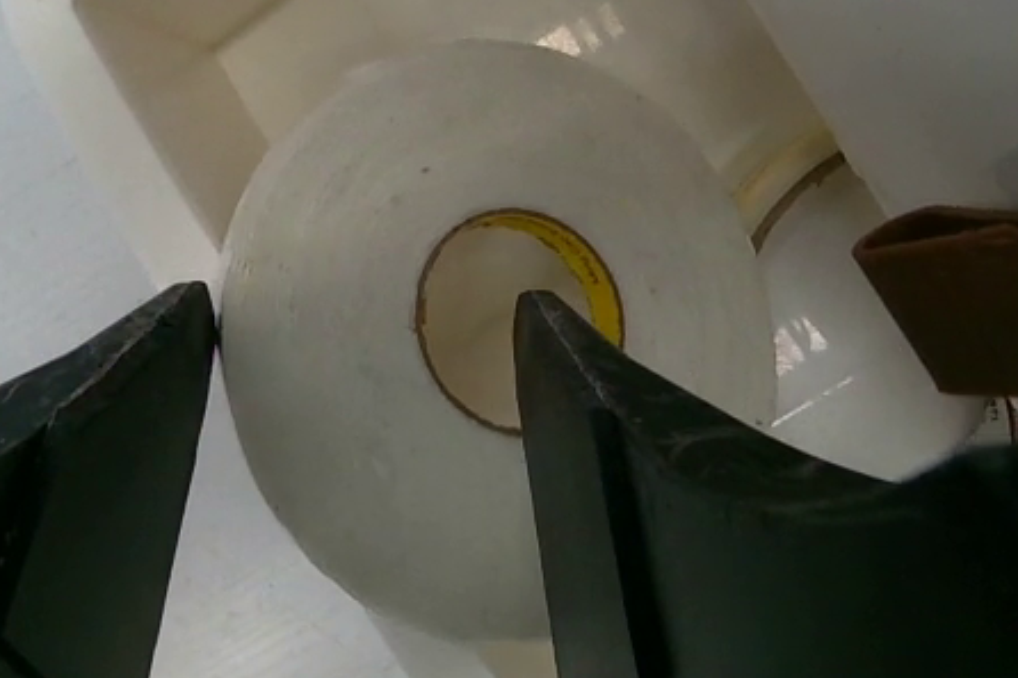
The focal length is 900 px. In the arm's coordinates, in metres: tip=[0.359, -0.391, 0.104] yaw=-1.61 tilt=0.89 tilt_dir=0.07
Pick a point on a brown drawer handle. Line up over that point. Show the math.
Brown drawer handle: pixel (1000, 302)
Going straight down, the gripper lands at: (359, 307)
Gap right in the image ≈ 0.077 m
Gap up in the image ≈ 0.007 m
Image right, in the arm's axes = (cos(yaw), sin(yaw)) = (cos(-1.61), sin(-1.61)) = (-0.039, -0.999)
Image up, in the arm's axes = (-sin(yaw), cos(yaw)) = (0.999, -0.039)
Move = gap right · image right + gap up · image up = 0.077 · (-0.039, -0.999) + 0.007 · (0.999, -0.039) = (0.004, -0.077) m
New position = tip + move = (0.359, -0.391) + (0.004, -0.077) = (0.363, -0.468) m
Distance to move = √(0.004² + (-0.077)²) = 0.077 m
Lined up before the move (within 0.02 m)? 0.077 ≥ 0.02, so no
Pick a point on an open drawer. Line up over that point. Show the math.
Open drawer: pixel (135, 62)
Going straight down, the gripper lands at: (359, 307)
Gap right in the image ≈ -0.050 m
Gap up in the image ≈ 0.045 m
Image right, in the arm's axes = (cos(yaw), sin(yaw)) = (cos(-1.61), sin(-1.61)) = (-0.039, -0.999)
Image up, in the arm's axes = (-sin(yaw), cos(yaw)) = (0.999, -0.039)
Move = gap right · image right + gap up · image up = -0.050 · (-0.039, -0.999) + 0.045 · (0.999, -0.039) = (0.047, 0.048) m
New position = tip + move = (0.359, -0.391) + (0.047, 0.048) = (0.406, -0.343) m
Distance to move = √(0.047² + 0.048²) = 0.067 m
Lined up before the move (within 0.02 m)? 0.067 ≥ 0.02, so no
